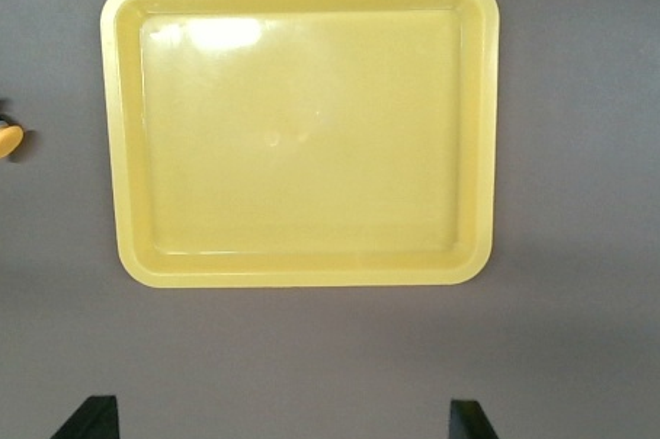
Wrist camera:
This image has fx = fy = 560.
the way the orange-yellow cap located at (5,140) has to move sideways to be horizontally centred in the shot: right.
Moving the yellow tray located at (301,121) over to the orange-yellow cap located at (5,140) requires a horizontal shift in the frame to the left.
